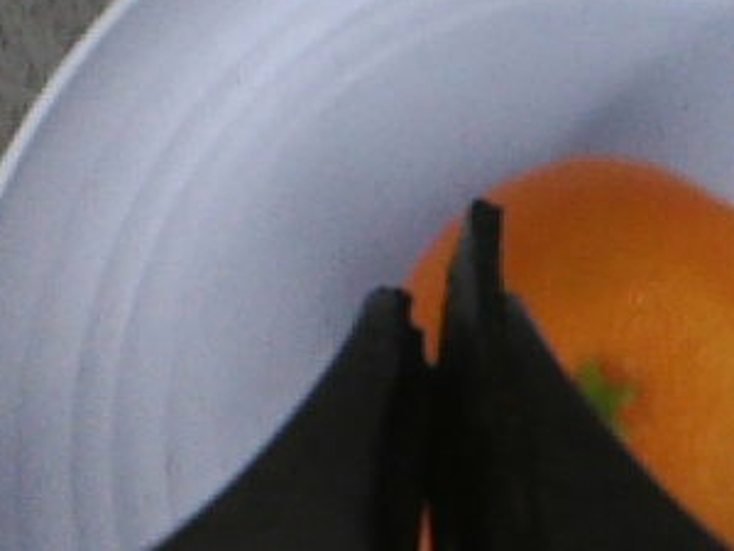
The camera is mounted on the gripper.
> The point at column 654, row 378 — depth? Tell me briefly.
The z-distance from the camera to the point at column 654, row 378 is 15.3 cm.
> The point at column 693, row 42 — depth? Tell me briefly.
The z-distance from the camera to the point at column 693, row 42 is 21.7 cm.
> The point at column 184, row 47 — depth? Tell me briefly.
The z-distance from the camera to the point at column 184, row 47 is 21.4 cm.
